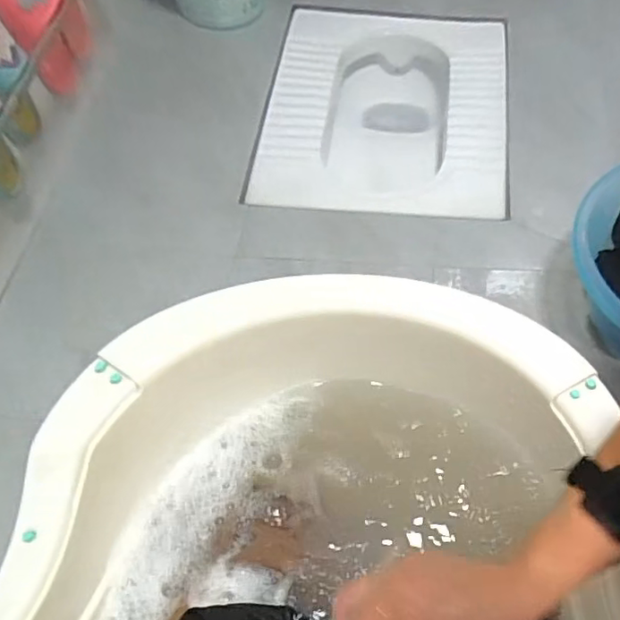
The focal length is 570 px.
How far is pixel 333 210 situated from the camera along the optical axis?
99.6 centimetres

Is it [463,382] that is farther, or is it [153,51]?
[153,51]

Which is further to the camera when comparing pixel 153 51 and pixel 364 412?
pixel 153 51

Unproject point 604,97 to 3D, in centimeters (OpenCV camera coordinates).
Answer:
(57.5, -40.3, 112.7)

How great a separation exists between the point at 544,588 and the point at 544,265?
25.64 inches

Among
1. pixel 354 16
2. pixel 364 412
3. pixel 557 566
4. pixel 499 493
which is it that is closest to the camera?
pixel 557 566

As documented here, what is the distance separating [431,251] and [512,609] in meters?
0.684

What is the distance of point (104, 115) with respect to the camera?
1133 millimetres

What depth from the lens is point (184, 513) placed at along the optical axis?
57.4cm

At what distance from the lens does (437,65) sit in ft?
4.403

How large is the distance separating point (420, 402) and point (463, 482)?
0.103 meters

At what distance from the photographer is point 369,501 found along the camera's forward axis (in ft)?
1.766

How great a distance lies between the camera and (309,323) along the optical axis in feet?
1.934

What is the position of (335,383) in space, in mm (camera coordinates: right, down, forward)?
(31, 83, 629)

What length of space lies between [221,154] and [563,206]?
0.607 m

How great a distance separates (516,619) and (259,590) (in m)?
0.273

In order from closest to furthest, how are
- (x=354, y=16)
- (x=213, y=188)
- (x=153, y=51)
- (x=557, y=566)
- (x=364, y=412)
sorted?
(x=557, y=566), (x=364, y=412), (x=213, y=188), (x=153, y=51), (x=354, y=16)

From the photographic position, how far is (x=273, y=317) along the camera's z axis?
586mm

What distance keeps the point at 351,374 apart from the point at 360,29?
983mm

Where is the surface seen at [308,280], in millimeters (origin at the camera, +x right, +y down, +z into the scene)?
(5, -24, 615)

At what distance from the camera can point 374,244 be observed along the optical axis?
943 mm

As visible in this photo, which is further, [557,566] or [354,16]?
[354,16]

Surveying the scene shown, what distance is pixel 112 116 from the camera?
1.145 meters
